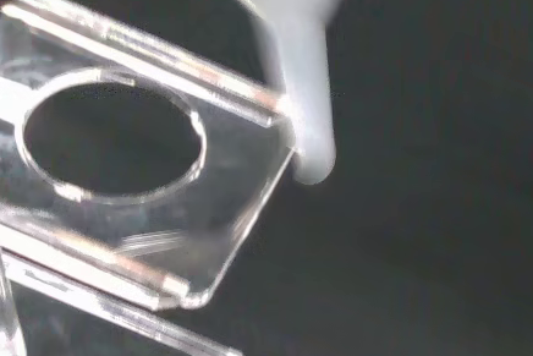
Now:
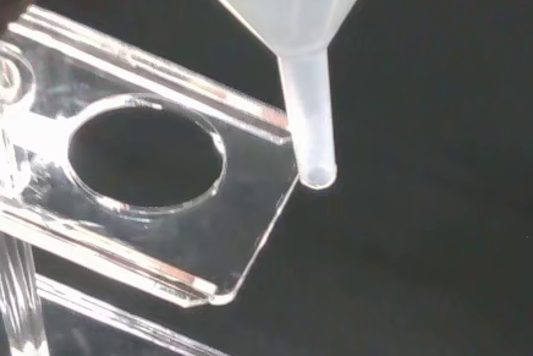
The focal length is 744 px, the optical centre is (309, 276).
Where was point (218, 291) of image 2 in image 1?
[191, 293]
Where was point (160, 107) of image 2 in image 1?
[132, 82]
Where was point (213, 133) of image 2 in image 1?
[191, 113]
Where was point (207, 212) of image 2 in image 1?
[181, 200]
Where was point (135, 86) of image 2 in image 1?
[104, 59]
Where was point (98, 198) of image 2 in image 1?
[56, 186]
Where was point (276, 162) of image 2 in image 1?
[262, 145]
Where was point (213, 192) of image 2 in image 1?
[189, 178]
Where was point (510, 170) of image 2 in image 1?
[517, 149]
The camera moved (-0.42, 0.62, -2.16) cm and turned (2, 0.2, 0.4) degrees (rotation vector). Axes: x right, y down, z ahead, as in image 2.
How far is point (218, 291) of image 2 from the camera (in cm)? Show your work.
Same point in image 1: (191, 293)
Lens distortion: small
Corrected for the turn = (191, 293) rotated by (-2, -0.2, -0.4) degrees = (188, 320)
Disparity in x = 188 - 218 = -30 px
Pixels from centre = 188 - 309 = -121 px
Depth = (focal length * move right - pixels from centre * move ahead) / disparity = (744 * (-0.42) - (-121) * (-2.16)) / (-30) = (-312.48 - 261.36) / (-30) = -573.84 / (-30) = 19.1 cm
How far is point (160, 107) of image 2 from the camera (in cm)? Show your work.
Same point in image 1: (132, 82)
Lens distortion: small
Corrected for the turn = (132, 82) rotated by (-2, -0.2, -0.4) degrees = (130, 111)
Disparity in x = 130 - 160 = -30 px
Pixels from centre = 130 - 309 = -179 px
Depth = (focal length * move right - pixels from centre * move ahead) / disparity = (744 * (-0.42) - (-179) * (-2.16)) / (-30) = (-312.48 - 386.64) / (-30) = -699.12 / (-30) = 23.3 cm
